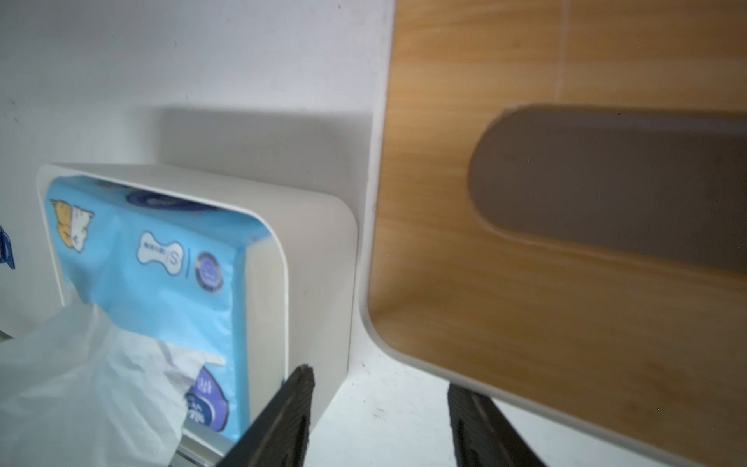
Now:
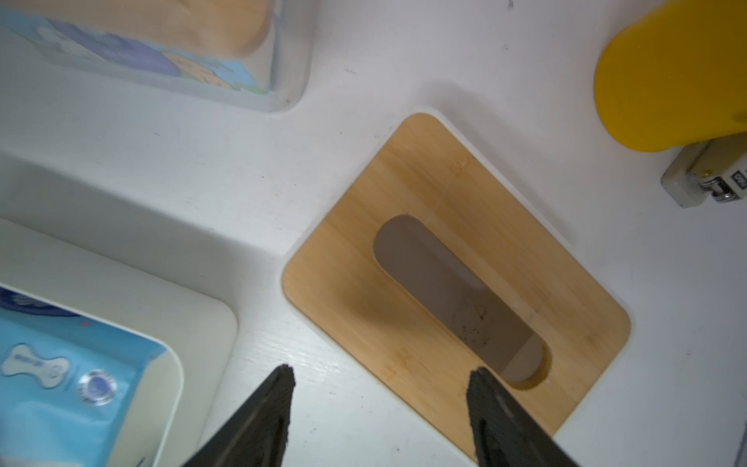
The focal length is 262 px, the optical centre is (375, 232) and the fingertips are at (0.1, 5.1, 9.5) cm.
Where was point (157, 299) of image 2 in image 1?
[262, 191]
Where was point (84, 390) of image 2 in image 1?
[200, 275]
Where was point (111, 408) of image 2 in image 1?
[226, 296]
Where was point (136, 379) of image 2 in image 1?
[239, 262]
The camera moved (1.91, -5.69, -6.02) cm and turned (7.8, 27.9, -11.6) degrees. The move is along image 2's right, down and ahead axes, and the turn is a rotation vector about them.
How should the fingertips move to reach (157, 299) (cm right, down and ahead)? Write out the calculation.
Same point in image 1: (262, 191)
Lens distortion: small
Corrected for the turn = (262, 191) rotated by (-7.8, -27.9, 11.6) degrees = (70, 170)
Parallax in y = 170 - 299 = -129 px
Pixels from centre = 170 - 232 = -62 px
Depth = (focal length * move down - pixels from centre * move ahead) / parallax = (262 * (-5.69) - (-62) * (-6.02)) / (-129) = (-1490.78 - 373.24) / (-129) = -1864.02 / (-129) = 14.4 cm
Right of the camera ~ -12.0 cm
Down from the camera ~ 3.4 cm
From the fingertips = (right, down, depth) - fingertips = (-12.0, 3.4, 14.4) - (0.1, 5.1, 9.5) = (-12.1, -1.7, 4.9) cm
If I closed now, would that point be between the fingertips? no
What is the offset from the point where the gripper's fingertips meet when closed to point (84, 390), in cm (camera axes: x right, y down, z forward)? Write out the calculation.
Same point in image 1: (200, 275)
Lens distortion: small
Corrected for the turn = (200, 275) rotated by (-7.8, -27.9, 11.6) degrees = (-144, 275)
Parallax in x = -144 - 84 = -228 px
Pixels from centre = -144 - 375 = -519 px
Depth = (focal length * move right - pixels from centre * move ahead) / parallax = (262 * 1.91 - (-519) * (-6.02)) / (-228) = (500.42 - 3124.38) / (-228) = -2623.96 / (-228) = 11.5 cm
Right of the camera ~ -12.8 cm
Down from the camera ~ 6.5 cm
From the fingertips = (right, down, depth) - fingertips = (-12.8, 6.5, 11.5) - (0.1, 5.1, 9.5) = (-12.9, 1.4, 2.0) cm
If I closed now, would that point be between the fingertips? no
